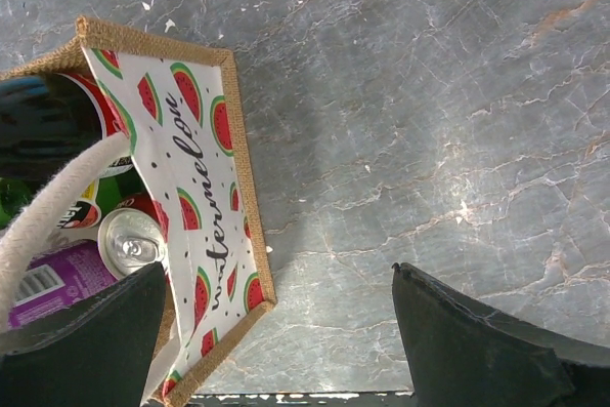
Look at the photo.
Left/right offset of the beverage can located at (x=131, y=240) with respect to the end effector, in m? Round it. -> 0.09 metres left
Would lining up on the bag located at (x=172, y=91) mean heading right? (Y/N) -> N
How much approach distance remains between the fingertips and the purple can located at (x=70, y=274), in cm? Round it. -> Approximately 6 centimetres
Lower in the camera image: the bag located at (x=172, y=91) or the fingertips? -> The fingertips
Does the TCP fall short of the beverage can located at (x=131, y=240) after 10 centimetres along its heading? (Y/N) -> N
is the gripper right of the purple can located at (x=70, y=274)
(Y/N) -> Y
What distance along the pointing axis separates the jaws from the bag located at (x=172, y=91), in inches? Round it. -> Approximately 6 inches
